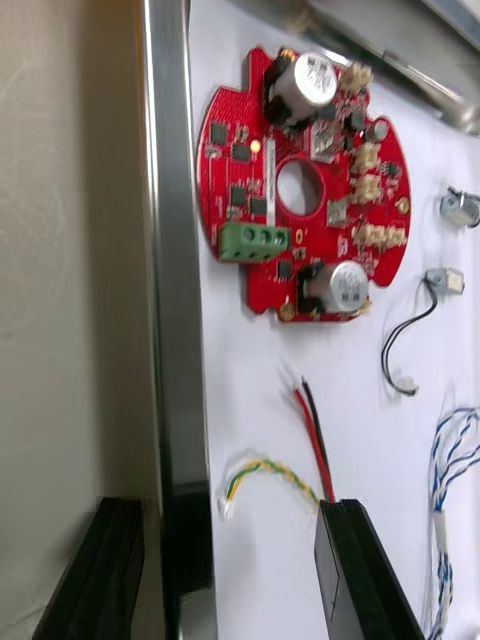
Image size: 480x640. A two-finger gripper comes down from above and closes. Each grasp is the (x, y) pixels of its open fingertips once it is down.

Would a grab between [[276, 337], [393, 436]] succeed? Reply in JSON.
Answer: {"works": false, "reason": "misses"}

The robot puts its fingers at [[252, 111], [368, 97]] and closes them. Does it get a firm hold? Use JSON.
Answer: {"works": true}

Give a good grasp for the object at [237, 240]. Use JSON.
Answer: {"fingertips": [[198, 204], [357, 339]]}

